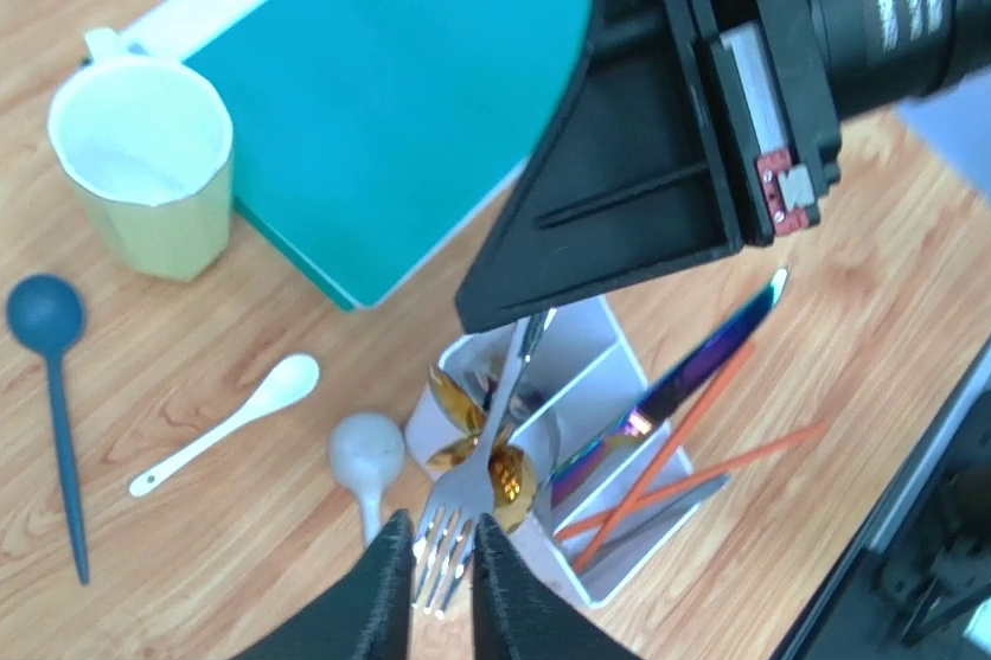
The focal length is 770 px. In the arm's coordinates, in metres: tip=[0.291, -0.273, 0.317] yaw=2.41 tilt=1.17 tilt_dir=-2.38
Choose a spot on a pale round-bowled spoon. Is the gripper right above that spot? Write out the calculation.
Pale round-bowled spoon: at (289, 380)
Spot straight below the gripper: (344, 617)
Offset right in the image ≈ -0.039 m
Offset up in the image ≈ 0.137 m
Image right, in the arm's axes = (cos(yaw), sin(yaw)) = (cos(2.41), sin(2.41)) = (-0.744, 0.668)
Image up, in the arm's axes = (-sin(yaw), cos(yaw)) = (-0.668, -0.744)
Move = offset right × image right + offset up × image up = -0.039 × (-0.744, 0.668) + 0.137 × (-0.668, -0.744) = (-0.063, -0.128) m
New position = tip + move = (0.291, -0.273) + (-0.063, -0.128) = (0.228, -0.401) m
Length of the move = √((-0.063)² + (-0.128)²) = 0.143 m
Lined up (within 0.02 m)? 0.143 ≥ 0.02, so no
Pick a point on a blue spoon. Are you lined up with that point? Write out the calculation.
Blue spoon: at (48, 315)
Spot straight below the gripper: (344, 617)
Offset right in the image ≈ -0.176 m
Offset up in the image ≈ 0.162 m
Image right, in the arm's axes = (cos(yaw), sin(yaw)) = (cos(2.41), sin(2.41)) = (-0.744, 0.668)
Image up, in the arm's axes = (-sin(yaw), cos(yaw)) = (-0.668, -0.744)
Move = offset right × image right + offset up × image up = -0.176 × (-0.744, 0.668) + 0.162 × (-0.668, -0.744) = (0.023, -0.238) m
New position = tip + move = (0.291, -0.273) + (0.023, -0.238) = (0.314, -0.511) m
Length of the move = √(0.023² + (-0.238)²) = 0.239 m
Lined up (within 0.02 m)? 0.239 ≥ 0.02, so no
